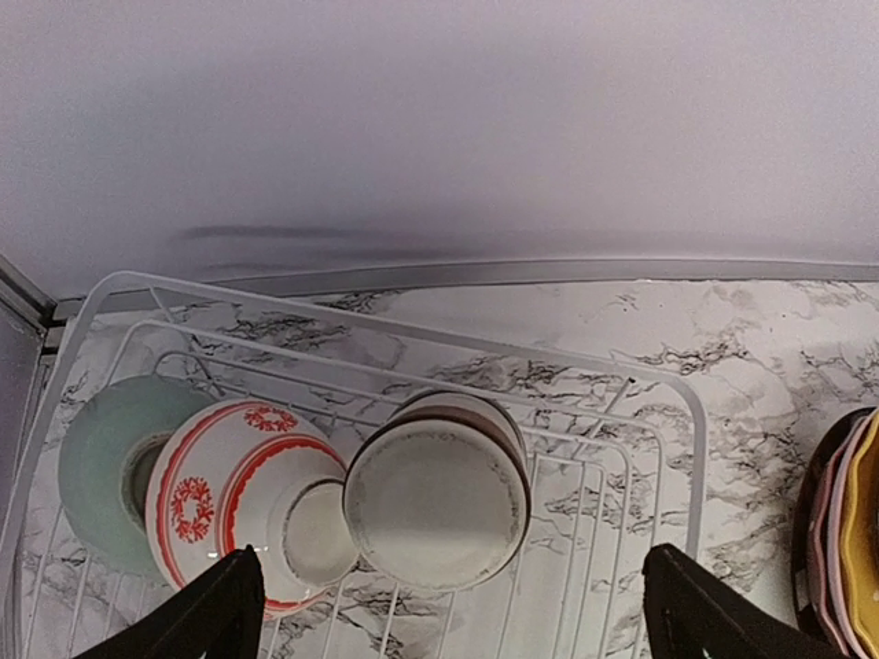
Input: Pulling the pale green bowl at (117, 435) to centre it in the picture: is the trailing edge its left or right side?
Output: left
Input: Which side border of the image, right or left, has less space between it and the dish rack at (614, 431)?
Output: right
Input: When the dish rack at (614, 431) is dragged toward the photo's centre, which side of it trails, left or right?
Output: right
